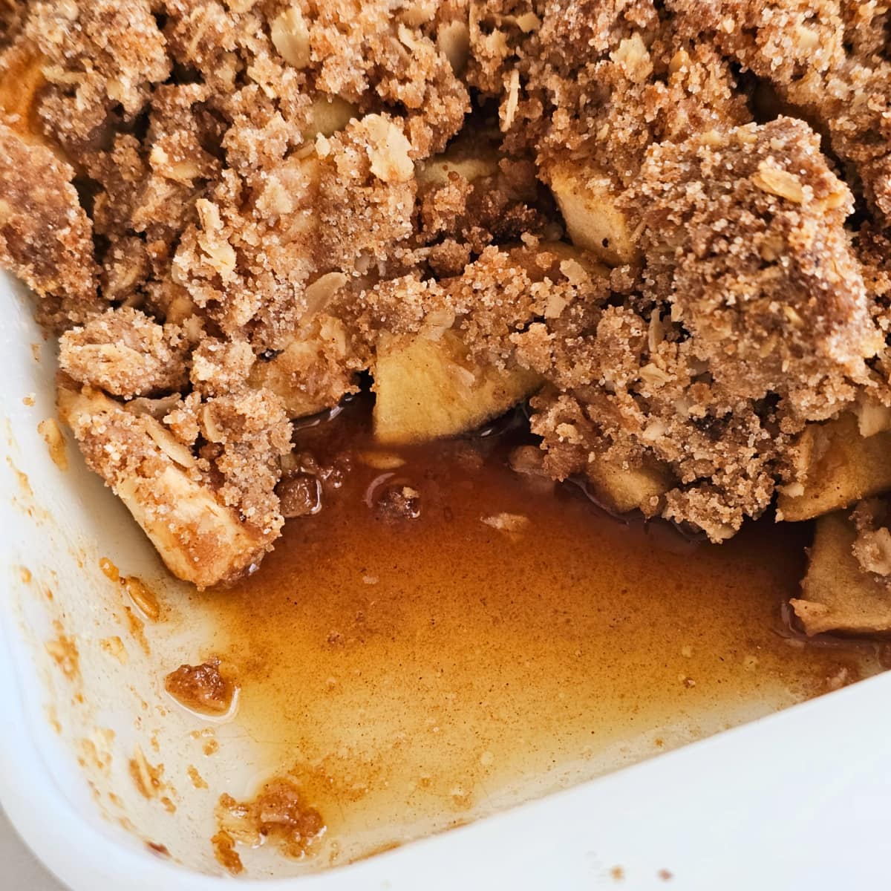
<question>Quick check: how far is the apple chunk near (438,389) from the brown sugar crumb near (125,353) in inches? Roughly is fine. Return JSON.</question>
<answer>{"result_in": 2}</answer>
